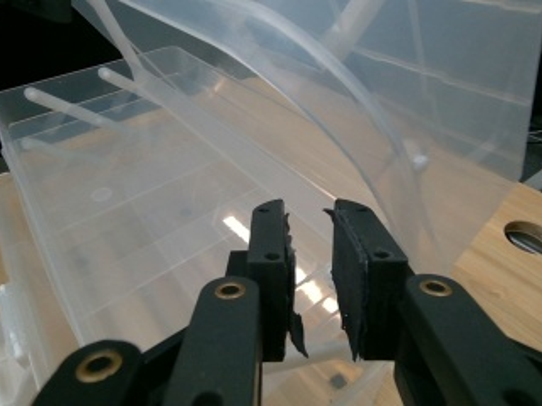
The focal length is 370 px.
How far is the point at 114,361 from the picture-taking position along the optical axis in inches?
2.26

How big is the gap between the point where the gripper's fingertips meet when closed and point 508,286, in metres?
0.315

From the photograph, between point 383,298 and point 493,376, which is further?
point 383,298

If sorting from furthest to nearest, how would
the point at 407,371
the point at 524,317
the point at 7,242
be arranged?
1. the point at 524,317
2. the point at 7,242
3. the point at 407,371

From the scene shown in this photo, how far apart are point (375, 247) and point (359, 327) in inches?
0.67

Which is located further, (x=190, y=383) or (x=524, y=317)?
(x=524, y=317)

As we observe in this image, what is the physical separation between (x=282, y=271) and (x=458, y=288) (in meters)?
0.034

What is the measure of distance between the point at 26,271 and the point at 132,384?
0.263 m

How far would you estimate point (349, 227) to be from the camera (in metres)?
0.091

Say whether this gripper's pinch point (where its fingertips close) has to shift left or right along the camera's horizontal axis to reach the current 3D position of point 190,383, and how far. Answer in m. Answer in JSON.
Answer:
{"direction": "left", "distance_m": 0.022}

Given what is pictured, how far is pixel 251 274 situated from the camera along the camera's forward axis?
0.250 ft

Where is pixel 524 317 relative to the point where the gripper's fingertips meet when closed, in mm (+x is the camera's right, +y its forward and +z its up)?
(208, 199, -92)

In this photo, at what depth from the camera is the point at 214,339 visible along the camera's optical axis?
0.189 feet

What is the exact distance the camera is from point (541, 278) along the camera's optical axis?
34.0 cm

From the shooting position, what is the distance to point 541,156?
5.148 ft

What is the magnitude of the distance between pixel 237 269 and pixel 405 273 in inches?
1.48

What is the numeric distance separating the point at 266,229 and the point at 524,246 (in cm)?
39.2

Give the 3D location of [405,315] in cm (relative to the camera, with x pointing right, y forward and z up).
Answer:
(2.5, 6.9, -2.1)

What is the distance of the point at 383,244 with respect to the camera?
8.0 centimetres

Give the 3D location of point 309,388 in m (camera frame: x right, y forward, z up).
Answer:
(0.029, 0.275, -0.139)

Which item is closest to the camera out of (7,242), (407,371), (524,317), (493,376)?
(493,376)

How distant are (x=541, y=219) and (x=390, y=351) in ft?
1.393

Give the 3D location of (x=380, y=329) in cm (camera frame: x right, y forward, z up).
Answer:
(2.3, 7.6, -2.6)

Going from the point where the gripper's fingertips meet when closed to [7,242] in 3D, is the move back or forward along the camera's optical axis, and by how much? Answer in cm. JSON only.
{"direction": "forward", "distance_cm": 16.0}

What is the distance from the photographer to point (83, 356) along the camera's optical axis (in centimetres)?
5.8

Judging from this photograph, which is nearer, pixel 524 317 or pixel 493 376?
pixel 493 376

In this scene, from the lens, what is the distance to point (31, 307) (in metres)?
0.235
